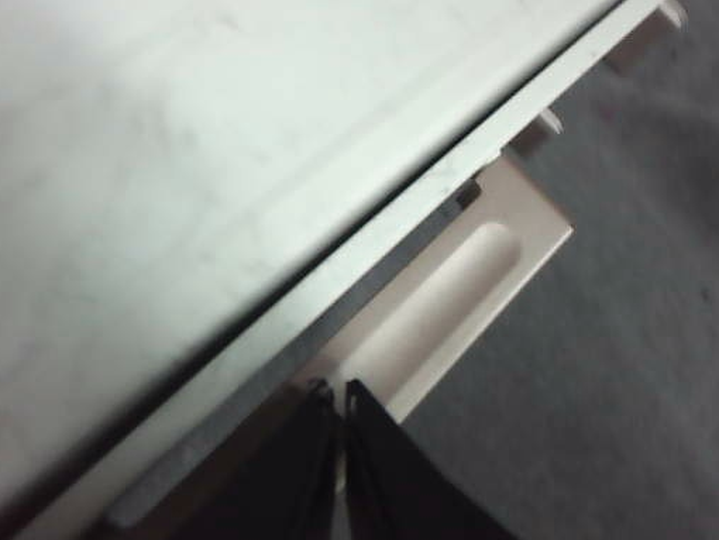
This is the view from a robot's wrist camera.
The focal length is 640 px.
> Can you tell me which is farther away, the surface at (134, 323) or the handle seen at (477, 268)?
the handle seen at (477, 268)
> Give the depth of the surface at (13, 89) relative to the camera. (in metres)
0.115 m
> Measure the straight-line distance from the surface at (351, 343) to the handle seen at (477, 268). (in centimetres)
3.3 cm
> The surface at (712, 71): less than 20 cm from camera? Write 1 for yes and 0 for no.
0
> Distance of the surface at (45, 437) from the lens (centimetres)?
10.1 cm
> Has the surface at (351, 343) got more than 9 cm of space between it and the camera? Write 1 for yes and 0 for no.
1
